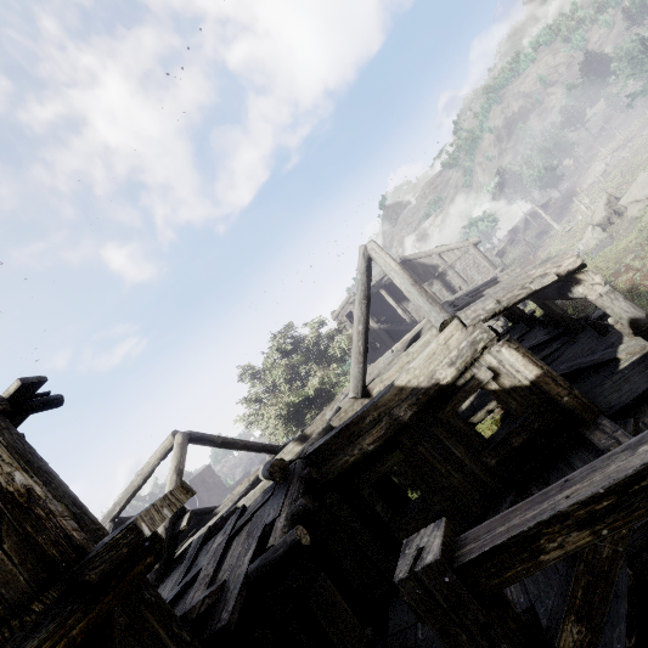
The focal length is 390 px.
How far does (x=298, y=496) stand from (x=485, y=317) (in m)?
4.90

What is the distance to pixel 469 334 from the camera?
747cm

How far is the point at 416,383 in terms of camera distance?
7811 mm

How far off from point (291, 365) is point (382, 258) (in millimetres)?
16574

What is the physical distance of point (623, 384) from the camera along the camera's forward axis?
741 cm

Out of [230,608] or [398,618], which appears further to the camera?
[398,618]

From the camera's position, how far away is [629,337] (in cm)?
832

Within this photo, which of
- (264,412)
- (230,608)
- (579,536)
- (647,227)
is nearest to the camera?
(579,536)

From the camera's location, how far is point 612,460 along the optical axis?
1660mm

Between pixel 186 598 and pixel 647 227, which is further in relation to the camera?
pixel 647 227

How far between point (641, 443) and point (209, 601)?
245 inches

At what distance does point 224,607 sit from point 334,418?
217 inches

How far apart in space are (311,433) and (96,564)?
1318cm

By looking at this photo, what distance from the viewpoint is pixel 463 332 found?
751 centimetres

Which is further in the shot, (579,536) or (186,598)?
(186,598)

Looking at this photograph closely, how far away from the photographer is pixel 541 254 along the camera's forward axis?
136ft

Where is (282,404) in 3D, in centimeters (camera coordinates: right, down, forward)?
(-232, 460, 2311)

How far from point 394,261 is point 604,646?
26.3 ft

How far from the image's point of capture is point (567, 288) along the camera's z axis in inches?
289

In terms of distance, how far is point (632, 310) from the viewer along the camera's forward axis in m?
6.74

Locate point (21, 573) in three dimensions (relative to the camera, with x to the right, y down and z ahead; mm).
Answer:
(-1720, 1416, 2410)

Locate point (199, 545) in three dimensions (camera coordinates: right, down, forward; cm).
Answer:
(-275, 495, 921)

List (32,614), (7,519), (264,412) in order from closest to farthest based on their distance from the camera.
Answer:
(32,614)
(7,519)
(264,412)
